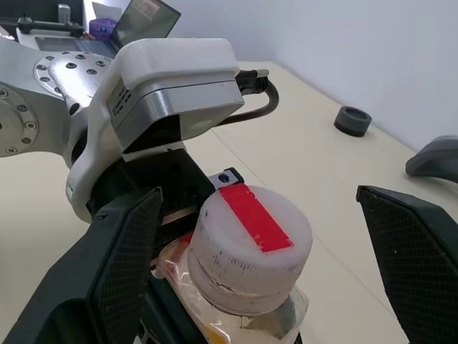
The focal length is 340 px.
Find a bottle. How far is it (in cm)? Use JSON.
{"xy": [234, 272], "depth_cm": 9.8}
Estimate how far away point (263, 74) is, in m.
0.143
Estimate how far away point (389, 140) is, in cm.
63.8
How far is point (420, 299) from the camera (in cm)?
7.2
